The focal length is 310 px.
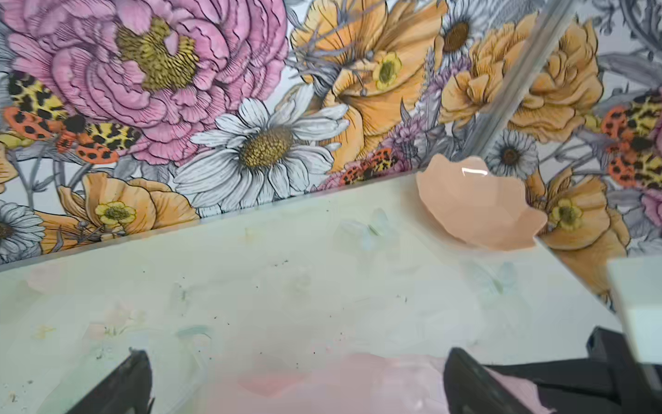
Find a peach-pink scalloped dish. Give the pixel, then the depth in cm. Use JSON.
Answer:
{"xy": [478, 208], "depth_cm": 73.2}

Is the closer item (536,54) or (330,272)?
(330,272)

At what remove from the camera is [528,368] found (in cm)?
19.4

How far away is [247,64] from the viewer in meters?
0.445

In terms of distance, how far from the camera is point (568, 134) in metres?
0.679

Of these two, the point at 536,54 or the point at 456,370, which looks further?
the point at 536,54

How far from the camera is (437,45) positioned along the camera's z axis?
57.9 centimetres

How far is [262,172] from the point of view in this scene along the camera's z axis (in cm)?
60.4

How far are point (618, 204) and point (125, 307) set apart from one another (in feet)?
2.897

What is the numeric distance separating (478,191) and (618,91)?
27.7 cm

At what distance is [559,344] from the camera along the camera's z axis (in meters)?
0.563

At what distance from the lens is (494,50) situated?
0.655m

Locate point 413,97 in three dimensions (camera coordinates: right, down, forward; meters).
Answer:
(0.164, -0.210, 0.645)

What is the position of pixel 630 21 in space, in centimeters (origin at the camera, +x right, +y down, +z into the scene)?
(49.5, -28.9, 55.9)

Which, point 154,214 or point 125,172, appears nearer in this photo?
point 125,172

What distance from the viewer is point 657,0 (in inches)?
20.67

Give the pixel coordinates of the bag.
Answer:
(347,400)

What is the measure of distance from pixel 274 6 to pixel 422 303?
49.8 centimetres

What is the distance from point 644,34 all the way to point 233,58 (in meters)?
0.662
